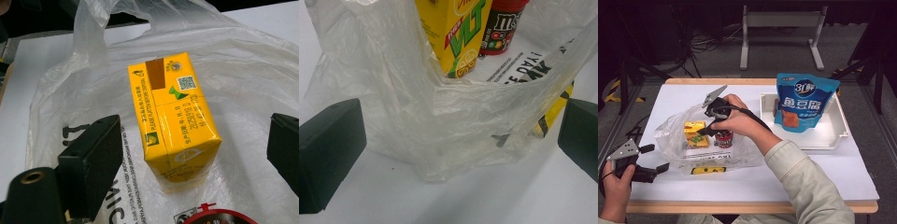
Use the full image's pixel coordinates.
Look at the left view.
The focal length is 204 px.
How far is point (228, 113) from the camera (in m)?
0.226
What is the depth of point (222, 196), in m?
0.186
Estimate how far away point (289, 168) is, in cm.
8.1
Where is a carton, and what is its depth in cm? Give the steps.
Position in the image: (175, 116)
Opposite edges: (139, 127), (209, 110)
Size in pixels = √((209 - 139)² + (127 - 110)²) = 72 px
Physical size ≈ 3.8 cm
Depth = focal length · physical size / size in pixels = 204 · 3.8 / 72 = 10.8 cm
